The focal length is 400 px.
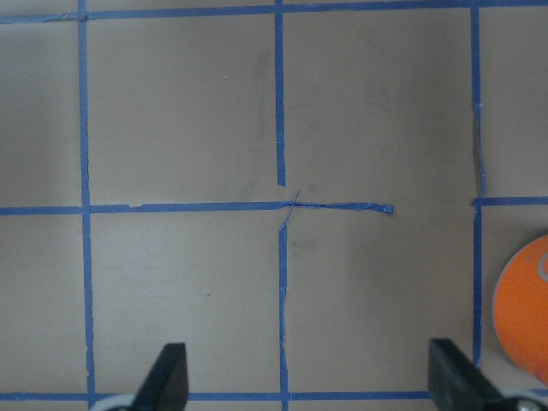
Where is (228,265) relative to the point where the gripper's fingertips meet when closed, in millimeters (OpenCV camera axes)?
(-70, 15, 333)

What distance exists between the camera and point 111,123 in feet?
1.612

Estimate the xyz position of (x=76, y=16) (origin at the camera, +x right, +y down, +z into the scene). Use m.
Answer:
(-0.245, -0.235, 0.488)

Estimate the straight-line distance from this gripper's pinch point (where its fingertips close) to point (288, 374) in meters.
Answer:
0.368

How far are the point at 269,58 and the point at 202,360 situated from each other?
38.3cm

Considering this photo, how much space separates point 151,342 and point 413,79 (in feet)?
1.507

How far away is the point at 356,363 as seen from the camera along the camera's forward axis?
1.616 feet

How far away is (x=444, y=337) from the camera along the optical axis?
48.9 centimetres

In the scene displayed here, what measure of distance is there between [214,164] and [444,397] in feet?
1.306

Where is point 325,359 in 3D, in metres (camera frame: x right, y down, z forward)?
(0.063, 0.189, 0.493)

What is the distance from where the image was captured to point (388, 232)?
487 mm

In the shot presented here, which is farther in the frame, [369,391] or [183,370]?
[369,391]

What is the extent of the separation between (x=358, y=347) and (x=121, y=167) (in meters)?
0.369

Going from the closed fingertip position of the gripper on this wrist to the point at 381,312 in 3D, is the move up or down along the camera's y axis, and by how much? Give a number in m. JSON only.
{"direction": "down", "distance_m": 0.073}

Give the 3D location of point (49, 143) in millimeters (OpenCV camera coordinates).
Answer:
(-282, -79, 495)

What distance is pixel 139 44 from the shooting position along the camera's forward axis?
48.7cm

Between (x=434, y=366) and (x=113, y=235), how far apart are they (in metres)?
0.440

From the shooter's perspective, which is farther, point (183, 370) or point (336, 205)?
point (336, 205)

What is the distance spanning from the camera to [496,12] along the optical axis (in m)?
0.475

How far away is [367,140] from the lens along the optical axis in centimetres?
48.4

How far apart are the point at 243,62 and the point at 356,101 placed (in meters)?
0.146

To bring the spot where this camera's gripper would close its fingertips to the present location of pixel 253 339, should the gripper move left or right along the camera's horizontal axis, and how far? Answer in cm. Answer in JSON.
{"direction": "left", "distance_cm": 4.0}

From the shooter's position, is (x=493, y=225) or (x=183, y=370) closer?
(x=183, y=370)

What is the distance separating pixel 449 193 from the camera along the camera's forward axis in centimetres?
48.3

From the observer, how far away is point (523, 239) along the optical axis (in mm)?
483
